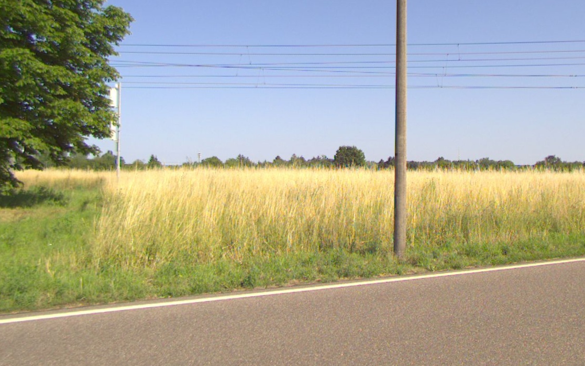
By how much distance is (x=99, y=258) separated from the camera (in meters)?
7.57

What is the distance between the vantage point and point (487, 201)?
39.0 ft

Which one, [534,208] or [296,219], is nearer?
[296,219]

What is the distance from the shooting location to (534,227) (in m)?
10.8

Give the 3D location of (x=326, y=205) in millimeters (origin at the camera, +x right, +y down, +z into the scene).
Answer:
(815, 507, 12174)

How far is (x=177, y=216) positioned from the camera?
31.7 feet

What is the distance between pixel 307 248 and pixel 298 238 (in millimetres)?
1031

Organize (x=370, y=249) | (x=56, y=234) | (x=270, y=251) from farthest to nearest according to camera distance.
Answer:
1. (x=56, y=234)
2. (x=370, y=249)
3. (x=270, y=251)

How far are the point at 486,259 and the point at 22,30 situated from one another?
451 inches

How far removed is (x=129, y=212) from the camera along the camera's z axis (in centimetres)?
923

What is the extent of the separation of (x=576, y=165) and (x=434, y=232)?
14.2 metres

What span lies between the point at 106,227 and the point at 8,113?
22.3 feet

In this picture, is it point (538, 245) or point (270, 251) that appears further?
point (538, 245)

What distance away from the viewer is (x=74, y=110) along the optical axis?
40.6 ft

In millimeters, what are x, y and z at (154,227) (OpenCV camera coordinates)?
(-2269, 700, 8755)

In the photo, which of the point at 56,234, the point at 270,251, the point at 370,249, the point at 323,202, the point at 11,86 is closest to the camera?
the point at 270,251

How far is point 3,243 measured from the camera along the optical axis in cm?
919

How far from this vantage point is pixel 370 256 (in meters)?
8.25

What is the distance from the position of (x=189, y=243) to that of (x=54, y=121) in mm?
6588

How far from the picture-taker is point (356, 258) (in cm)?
798

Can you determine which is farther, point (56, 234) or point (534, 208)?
point (534, 208)

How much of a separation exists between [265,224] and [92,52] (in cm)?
743

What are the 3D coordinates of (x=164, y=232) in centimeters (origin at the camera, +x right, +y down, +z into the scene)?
(-202, 74, 841)
